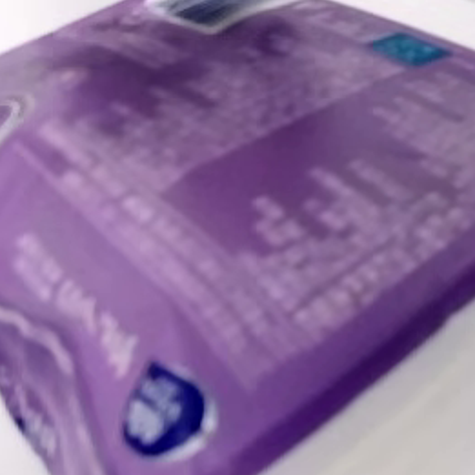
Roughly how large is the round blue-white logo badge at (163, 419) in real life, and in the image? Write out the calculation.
True size ≈ 1.0 cm
Opposite edges: (143, 456), (187, 378)
Size in pixels = √((187 - 143)² + (456 - 378)²) = 90 px
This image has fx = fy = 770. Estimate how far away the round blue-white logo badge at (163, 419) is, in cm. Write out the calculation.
Distance from the camera = focal length · true size / size in pixels = 770 · 1.0 / 90 = 8.6 cm
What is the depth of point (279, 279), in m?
0.09
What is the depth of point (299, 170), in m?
0.11
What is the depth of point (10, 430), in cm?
18.8
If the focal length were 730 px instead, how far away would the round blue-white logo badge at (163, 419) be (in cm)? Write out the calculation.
Distance from the camera = focal length · true size / size in pixels = 730 · 1.0 / 90 = 8.1 cm
